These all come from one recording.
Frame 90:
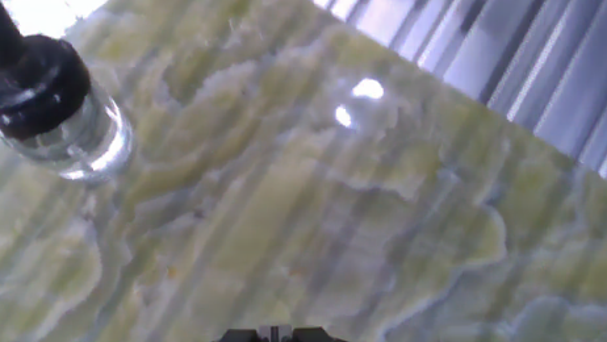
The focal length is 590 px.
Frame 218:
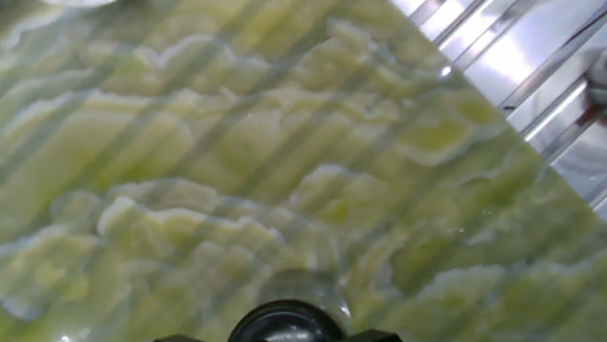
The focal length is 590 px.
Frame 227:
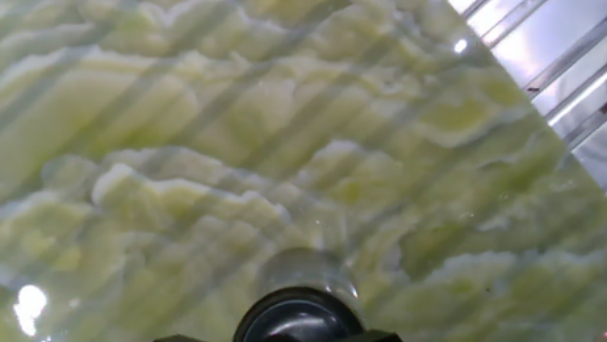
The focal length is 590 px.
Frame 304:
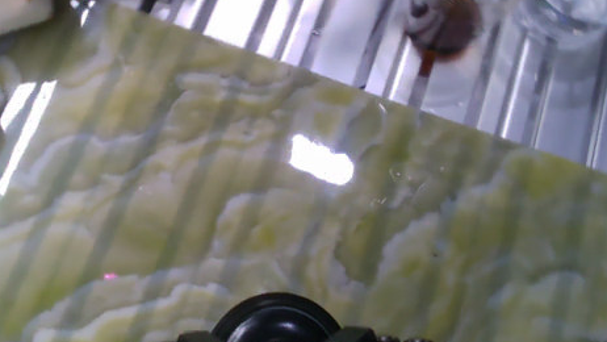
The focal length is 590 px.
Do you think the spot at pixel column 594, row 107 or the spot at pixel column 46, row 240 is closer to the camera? The spot at pixel column 46, row 240 is closer to the camera.
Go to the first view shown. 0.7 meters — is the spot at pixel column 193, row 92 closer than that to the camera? Yes.
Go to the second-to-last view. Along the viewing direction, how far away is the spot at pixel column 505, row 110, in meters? Roughly 0.36 meters.
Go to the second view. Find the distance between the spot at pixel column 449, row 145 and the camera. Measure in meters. 0.38 meters, roughly.
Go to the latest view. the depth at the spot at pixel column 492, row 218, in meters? Its depth is about 0.38 meters.
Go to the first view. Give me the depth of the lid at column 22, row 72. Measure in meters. Depth: 0.30 meters.
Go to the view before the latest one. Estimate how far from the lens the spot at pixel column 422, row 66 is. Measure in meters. Its depth is about 0.36 meters.
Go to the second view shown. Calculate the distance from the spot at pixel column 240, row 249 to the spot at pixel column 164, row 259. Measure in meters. Roughly 0.05 meters in a straight line.
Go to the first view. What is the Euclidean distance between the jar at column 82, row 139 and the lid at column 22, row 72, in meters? ~0.05 meters
